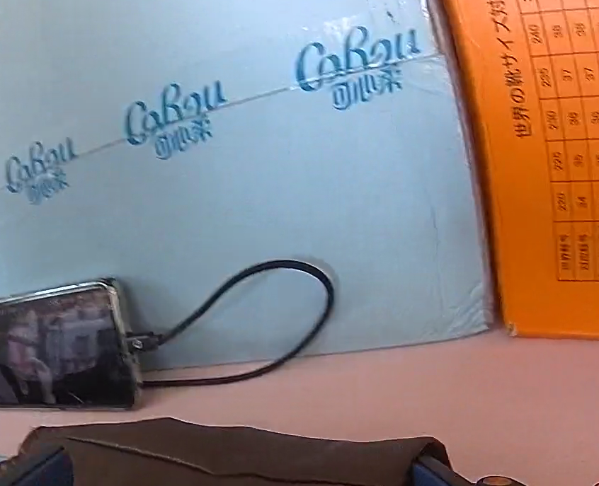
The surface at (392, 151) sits 22.6cm from the camera.
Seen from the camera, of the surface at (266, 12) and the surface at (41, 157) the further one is the surface at (41, 157).
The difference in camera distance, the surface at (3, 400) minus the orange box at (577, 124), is 11.3cm.
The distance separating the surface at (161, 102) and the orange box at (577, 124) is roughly 18.3cm.
